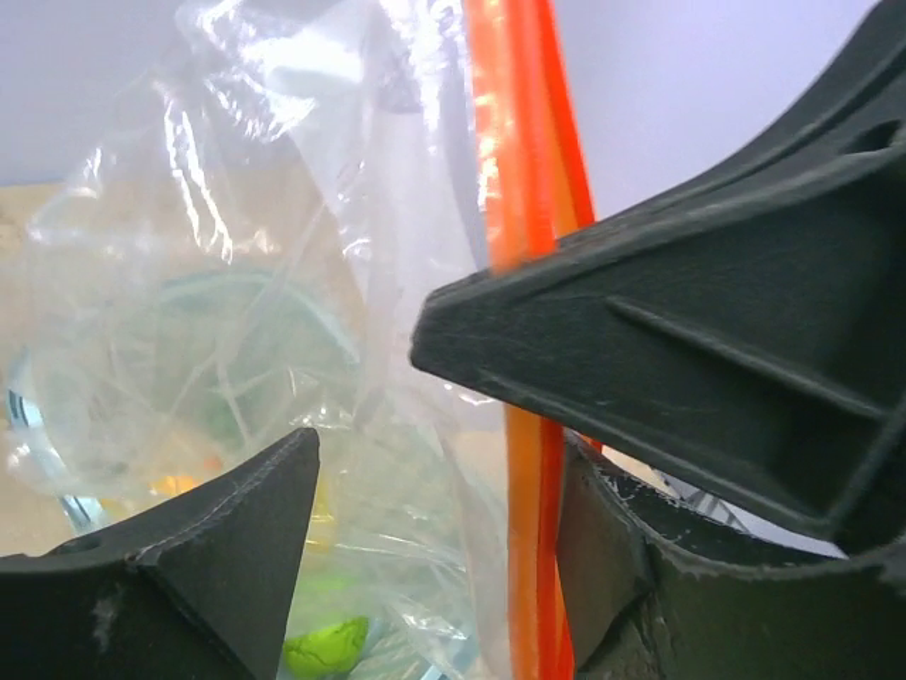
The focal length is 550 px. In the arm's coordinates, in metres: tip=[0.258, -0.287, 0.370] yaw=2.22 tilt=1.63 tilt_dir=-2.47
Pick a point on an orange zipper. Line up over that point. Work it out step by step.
Orange zipper: at (527, 425)
Where the gripper would land: (429, 437)
Gap right in the picture ≈ 0.008 m
Gap up in the picture ≈ -0.016 m (measured parallel to the ground, though from here the point appears above the landing spot)
Picture right, in the arm's axes = (cos(yaw), sin(yaw)) = (cos(2.22), sin(2.22)) = (-0.605, 0.797)
Picture up, in the arm's axes = (-sin(yaw), cos(yaw)) = (-0.797, -0.605)
Move = gap right × picture right + gap up × picture up = 0.008 × (-0.605, 0.797) + (-0.016) × (-0.797, -0.605) = (0.008, 0.016) m
Target = tip + move = (0.258, -0.287) + (0.008, 0.016) = (0.266, -0.271) m
Distance to move = √(0.008² + 0.016²) = 0.018 m
Lined up before moving (within 0.02 m)? 0.018 < 0.02, so yes
